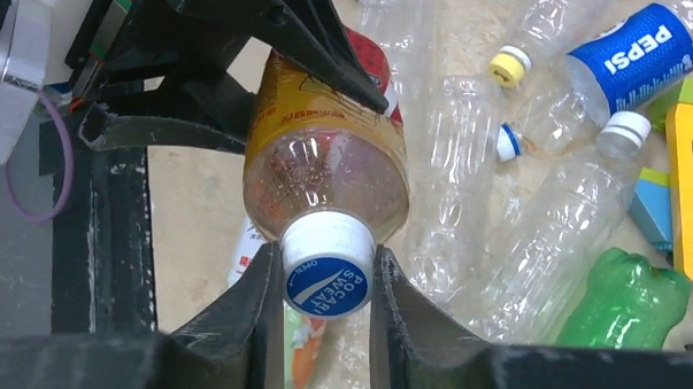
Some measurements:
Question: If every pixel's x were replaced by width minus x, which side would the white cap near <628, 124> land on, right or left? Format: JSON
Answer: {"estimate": "left"}

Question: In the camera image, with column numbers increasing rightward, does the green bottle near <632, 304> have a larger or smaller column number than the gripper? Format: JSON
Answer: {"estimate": "larger"}

